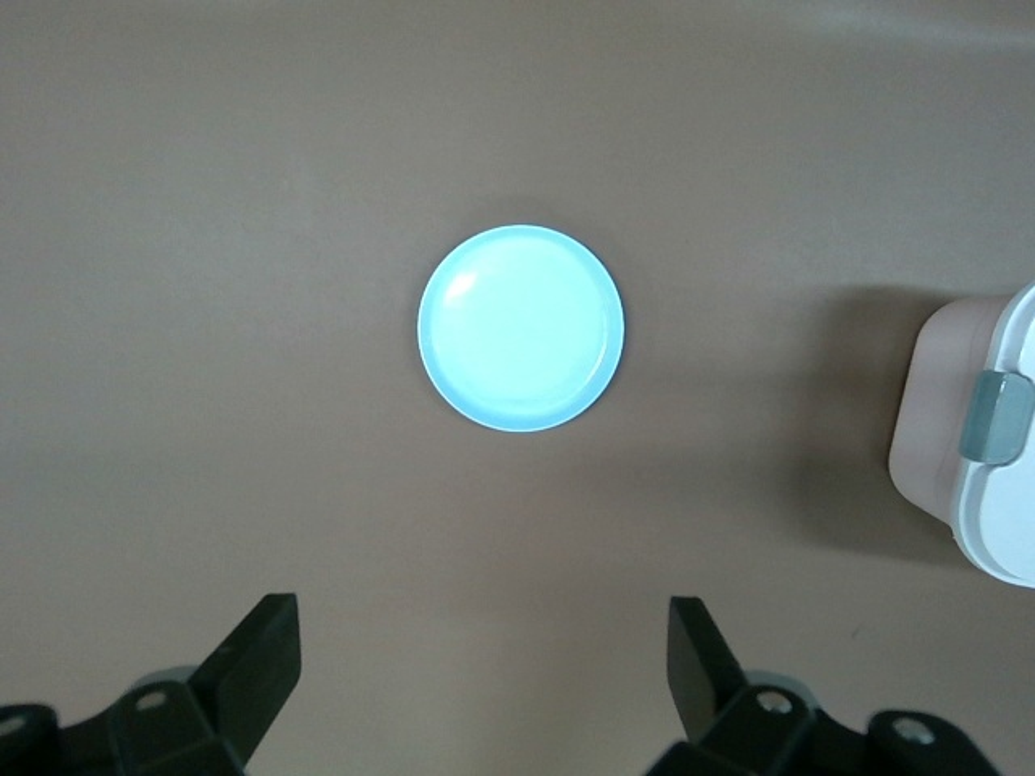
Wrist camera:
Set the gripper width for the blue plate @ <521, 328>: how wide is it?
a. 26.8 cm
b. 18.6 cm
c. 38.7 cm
b. 18.6 cm
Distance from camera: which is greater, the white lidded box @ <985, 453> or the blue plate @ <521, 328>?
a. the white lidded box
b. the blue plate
b. the blue plate
